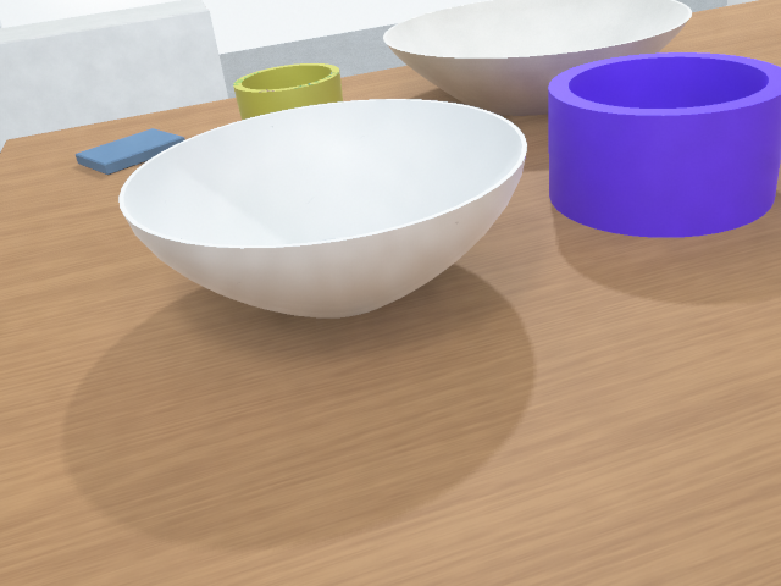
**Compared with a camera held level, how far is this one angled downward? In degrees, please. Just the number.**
29

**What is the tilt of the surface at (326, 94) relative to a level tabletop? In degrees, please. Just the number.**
89

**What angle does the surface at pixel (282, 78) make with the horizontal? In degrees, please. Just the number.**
89

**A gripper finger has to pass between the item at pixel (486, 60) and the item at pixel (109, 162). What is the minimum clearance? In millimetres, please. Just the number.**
133

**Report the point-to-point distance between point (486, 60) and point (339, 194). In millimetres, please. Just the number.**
123

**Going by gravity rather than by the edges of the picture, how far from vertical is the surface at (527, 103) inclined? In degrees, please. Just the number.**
51

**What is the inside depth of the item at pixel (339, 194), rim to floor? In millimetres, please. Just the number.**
45

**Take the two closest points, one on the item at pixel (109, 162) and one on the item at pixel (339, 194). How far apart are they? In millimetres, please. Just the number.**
147

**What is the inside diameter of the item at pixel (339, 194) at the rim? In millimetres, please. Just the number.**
136

